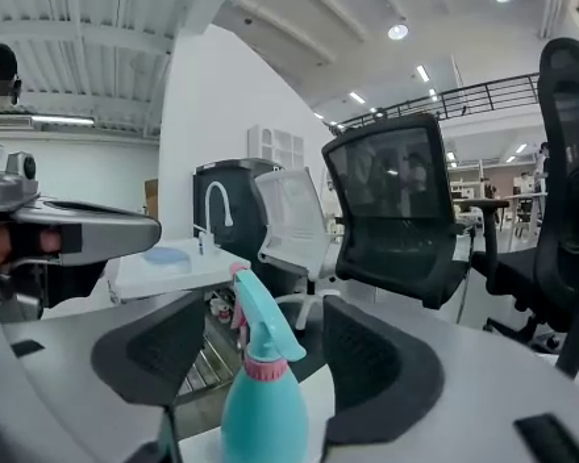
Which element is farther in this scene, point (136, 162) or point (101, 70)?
point (136, 162)

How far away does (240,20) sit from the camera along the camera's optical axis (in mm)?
3101

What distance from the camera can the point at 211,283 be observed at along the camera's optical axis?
684 mm

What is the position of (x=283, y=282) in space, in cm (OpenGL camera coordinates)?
(-3.9, -36.7, -143.7)

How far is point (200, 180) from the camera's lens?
52.43 inches

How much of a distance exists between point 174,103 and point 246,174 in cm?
83.0

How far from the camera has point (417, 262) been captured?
630mm

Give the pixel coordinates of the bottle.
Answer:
[263,411]

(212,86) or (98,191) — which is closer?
(212,86)

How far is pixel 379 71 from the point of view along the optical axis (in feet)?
13.561

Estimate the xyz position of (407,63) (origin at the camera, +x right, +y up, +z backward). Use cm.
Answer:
(316.2, 402.5, -361.3)

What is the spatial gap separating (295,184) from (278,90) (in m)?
2.920

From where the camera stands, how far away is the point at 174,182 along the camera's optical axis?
127.0cm

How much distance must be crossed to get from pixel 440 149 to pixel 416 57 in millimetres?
5644

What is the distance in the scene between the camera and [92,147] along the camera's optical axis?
2685 millimetres

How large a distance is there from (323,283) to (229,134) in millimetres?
2122

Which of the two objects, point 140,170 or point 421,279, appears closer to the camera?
point 421,279

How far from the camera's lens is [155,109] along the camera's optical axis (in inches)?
92.12
